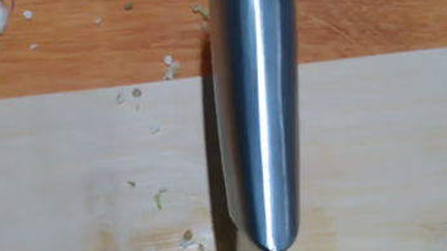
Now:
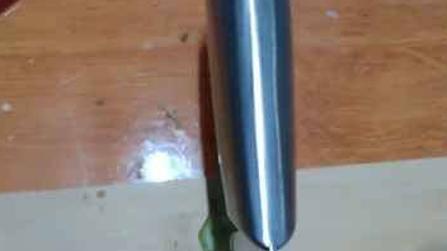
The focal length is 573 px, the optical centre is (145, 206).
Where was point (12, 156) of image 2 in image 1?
[34, 66]
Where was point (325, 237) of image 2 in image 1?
[389, 131]
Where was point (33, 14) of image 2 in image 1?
out of view
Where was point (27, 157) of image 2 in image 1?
[51, 67]
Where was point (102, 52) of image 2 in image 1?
out of view
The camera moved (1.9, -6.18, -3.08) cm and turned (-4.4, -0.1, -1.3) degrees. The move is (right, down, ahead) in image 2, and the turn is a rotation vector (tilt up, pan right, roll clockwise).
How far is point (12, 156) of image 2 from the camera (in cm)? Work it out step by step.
Same point in image 1: (34, 66)
Lens distortion: small
With the camera's turn undone = (34, 66) rotated by (4.4, 0.1, 1.3) degrees = (36, 16)
Parallax in y = 16 − 156 = -140 px
Pixels from centre = 16 − 206 = -190 px
Depth = (focal length × move down − pixels from centre × move ahead) ÷ parallax = (573 × (-6.18) − (-190) × (-3.08)) ÷ (-140) = (-3541.14 − 585.2) ÷ (-140) = -4126.34 ÷ (-140) = 29.5 cm
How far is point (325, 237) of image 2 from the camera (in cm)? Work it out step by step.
Same point in image 1: (389, 131)
Lens distortion: small
With the camera's turn undone = (389, 131) rotated by (4.4, 0.1, 1.3) degrees = (395, 91)
Parallax in y = 91 − 237 = -146 px
Pixels from centre = 91 − 206 = -115 px
Depth = (focal length × move down − pixels from centre × move ahead) ÷ parallax = (573 × (-6.18) − (-115) × (-3.08)) ÷ (-146) = (-3541.14 − 354.2) ÷ (-146) = -3895.34 ÷ (-146) = 26.7 cm
